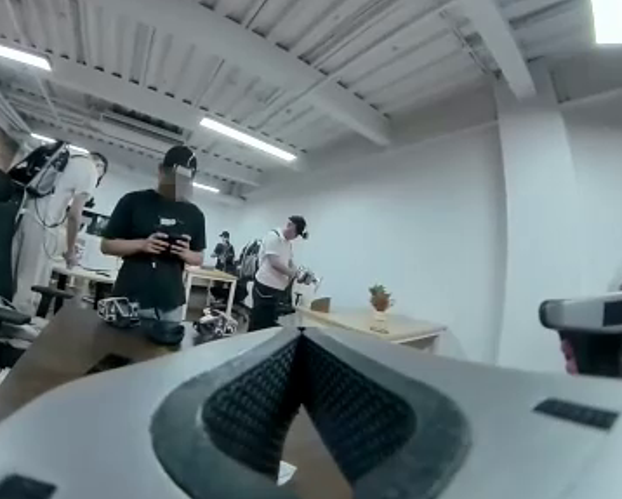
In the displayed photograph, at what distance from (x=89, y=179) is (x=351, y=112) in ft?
7.876

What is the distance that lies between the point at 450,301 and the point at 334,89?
229.2cm

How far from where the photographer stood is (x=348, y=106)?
7.842 ft

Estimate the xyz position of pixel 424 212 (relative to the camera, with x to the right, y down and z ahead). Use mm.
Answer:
(1147, -339, 2526)

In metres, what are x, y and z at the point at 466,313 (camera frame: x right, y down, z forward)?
(1.343, 0.596, 2.153)

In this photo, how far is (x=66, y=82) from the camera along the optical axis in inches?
77.58

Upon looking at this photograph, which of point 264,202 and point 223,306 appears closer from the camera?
point 223,306

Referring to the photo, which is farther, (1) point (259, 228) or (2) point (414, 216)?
(1) point (259, 228)

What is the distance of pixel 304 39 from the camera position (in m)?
1.769

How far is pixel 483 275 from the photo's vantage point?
206.1cm

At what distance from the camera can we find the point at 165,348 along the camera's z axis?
0.832 m

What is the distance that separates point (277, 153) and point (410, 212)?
5.354 ft

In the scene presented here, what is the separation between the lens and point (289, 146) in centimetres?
387.6

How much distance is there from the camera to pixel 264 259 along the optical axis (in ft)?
8.330

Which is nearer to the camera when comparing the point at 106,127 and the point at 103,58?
the point at 103,58

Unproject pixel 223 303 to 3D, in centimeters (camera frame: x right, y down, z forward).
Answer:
(-145.3, 93.5, 431.6)

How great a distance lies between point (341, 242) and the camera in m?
3.356

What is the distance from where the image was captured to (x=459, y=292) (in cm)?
221.7

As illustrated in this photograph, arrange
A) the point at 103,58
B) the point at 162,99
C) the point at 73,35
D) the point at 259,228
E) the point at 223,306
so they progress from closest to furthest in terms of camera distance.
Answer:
1. the point at 73,35
2. the point at 103,58
3. the point at 162,99
4. the point at 223,306
5. the point at 259,228

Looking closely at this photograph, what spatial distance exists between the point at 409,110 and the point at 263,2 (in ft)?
6.352

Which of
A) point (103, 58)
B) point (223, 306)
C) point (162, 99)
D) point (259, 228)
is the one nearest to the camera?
point (103, 58)

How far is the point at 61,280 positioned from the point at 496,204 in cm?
369.0

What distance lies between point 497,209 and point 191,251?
7.654 feet
